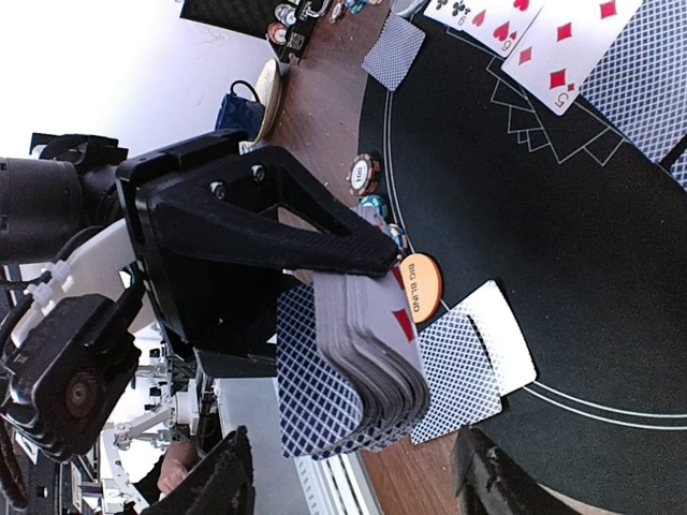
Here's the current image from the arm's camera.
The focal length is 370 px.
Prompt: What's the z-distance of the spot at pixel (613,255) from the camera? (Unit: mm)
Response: I'd estimate 135 mm.

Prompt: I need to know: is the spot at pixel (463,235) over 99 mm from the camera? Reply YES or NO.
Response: YES

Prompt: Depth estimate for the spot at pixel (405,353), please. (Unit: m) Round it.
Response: Estimated at 0.09 m.

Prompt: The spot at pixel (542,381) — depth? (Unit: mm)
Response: 160 mm, roughly.

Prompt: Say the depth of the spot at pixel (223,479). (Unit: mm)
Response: The camera is 70 mm from the spot at pixel (223,479).

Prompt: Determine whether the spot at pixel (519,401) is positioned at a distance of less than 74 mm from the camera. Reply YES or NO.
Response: NO

